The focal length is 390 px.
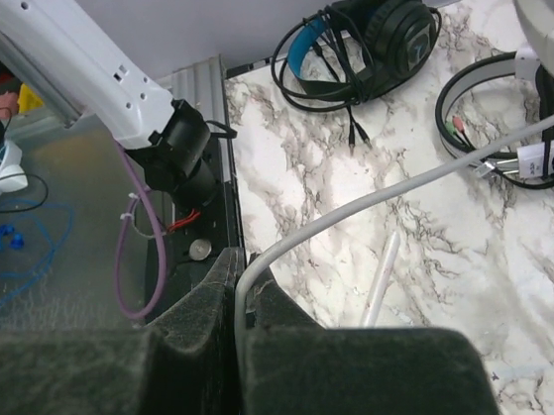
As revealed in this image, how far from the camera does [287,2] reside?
0.63m

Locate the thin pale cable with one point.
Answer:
(397, 189)

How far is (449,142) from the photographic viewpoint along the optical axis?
0.44 m

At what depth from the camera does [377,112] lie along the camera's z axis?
20.95 inches

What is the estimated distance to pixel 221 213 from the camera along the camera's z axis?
1.656ft

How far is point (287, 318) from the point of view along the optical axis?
0.270ft

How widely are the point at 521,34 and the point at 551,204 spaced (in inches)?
10.64

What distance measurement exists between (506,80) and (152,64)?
0.56m

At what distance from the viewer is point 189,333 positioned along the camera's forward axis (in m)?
0.07

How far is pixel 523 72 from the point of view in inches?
17.89

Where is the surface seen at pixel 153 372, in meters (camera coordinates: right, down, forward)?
(-0.012, 0.016, 0.037)

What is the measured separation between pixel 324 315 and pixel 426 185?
19.2cm

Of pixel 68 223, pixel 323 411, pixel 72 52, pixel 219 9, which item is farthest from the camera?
pixel 219 9

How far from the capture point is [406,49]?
1.597ft

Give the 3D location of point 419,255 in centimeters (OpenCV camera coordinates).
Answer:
(15.1, 5.1, 41.6)

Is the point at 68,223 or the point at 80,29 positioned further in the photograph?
the point at 68,223

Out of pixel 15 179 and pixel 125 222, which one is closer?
pixel 125 222

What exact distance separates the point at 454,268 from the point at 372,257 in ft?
0.27
